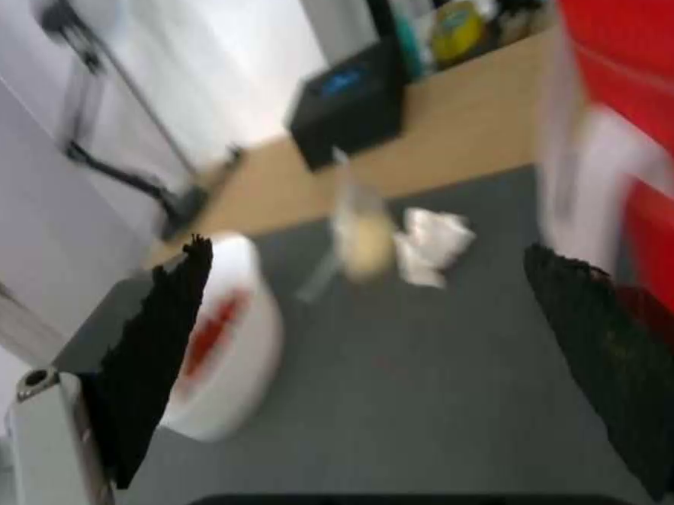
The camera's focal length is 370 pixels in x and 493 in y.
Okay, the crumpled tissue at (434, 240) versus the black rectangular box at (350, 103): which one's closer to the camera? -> The crumpled tissue
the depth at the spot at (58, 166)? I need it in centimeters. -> Around 119cm
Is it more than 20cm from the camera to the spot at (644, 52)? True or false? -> False
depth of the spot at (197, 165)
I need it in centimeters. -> Around 112cm
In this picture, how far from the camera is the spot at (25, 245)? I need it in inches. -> Around 41in
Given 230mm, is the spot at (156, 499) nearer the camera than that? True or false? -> False
